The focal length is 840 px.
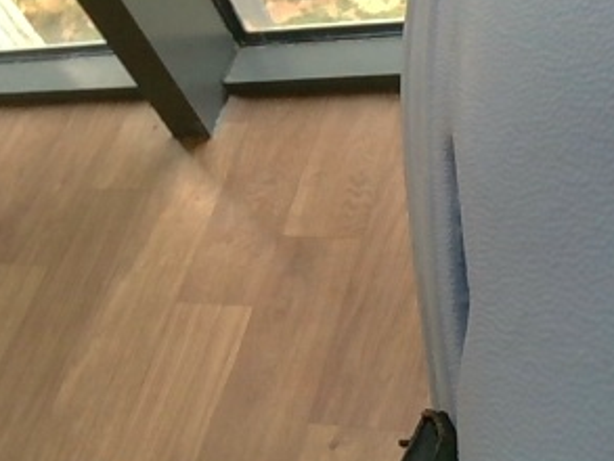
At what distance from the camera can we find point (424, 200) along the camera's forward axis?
0.10 m

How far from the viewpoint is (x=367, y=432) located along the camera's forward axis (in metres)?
0.82

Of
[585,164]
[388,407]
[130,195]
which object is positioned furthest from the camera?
[130,195]

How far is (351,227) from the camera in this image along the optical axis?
99.6 cm

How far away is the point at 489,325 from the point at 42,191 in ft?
4.11

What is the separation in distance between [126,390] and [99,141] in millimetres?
458

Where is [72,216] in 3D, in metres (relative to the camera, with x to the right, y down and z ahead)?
(-0.323, -0.018, 1.202)

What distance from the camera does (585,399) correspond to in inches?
2.57

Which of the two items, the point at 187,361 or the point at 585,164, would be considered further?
the point at 187,361

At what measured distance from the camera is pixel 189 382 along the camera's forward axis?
94.5 cm

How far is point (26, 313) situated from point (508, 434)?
1.11 metres

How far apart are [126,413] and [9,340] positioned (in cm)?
23.7

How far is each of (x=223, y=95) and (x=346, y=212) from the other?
319 millimetres

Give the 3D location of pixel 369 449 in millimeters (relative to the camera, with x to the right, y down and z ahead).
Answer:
(62, 213, 806)

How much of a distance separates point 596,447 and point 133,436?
91.5cm

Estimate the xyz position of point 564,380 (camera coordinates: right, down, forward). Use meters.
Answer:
(0.021, 0.012, 0.067)

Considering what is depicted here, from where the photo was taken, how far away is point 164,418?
3.048ft

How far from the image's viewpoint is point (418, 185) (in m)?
0.10

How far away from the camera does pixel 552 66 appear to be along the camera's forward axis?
0.224 ft

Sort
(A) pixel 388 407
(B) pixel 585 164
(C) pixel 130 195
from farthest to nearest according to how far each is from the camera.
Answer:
(C) pixel 130 195
(A) pixel 388 407
(B) pixel 585 164

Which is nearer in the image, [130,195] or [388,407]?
[388,407]

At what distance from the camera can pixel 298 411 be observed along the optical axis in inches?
34.06
